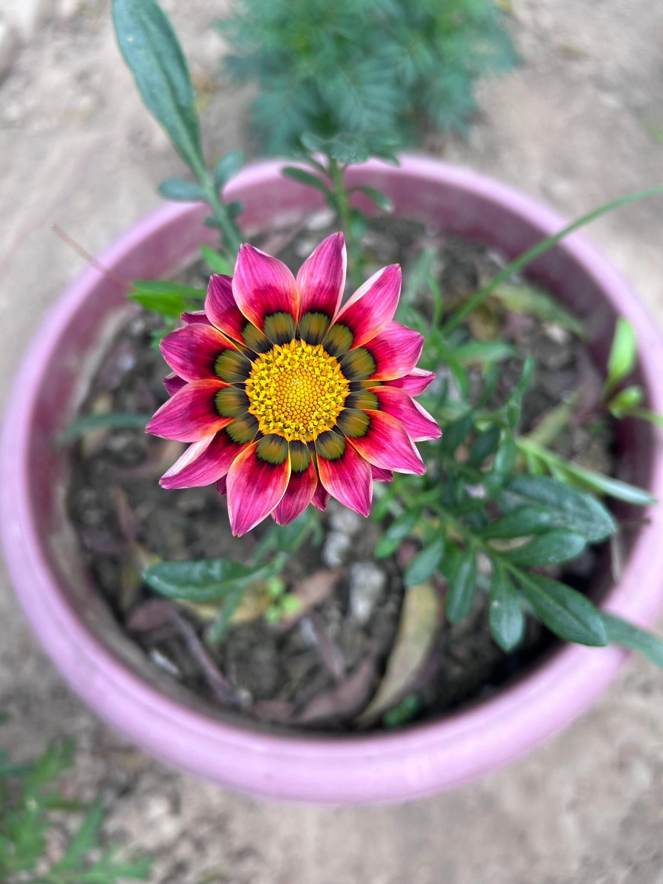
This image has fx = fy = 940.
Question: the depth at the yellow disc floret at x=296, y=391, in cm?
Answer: about 23.5 cm

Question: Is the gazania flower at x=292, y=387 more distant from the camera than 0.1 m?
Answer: yep

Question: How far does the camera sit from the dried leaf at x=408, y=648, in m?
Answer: about 0.330 m

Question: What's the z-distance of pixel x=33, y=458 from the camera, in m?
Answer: about 0.339 m

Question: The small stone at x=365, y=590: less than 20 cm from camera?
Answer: nope

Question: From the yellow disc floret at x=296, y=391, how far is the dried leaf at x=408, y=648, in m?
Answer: about 0.133 m

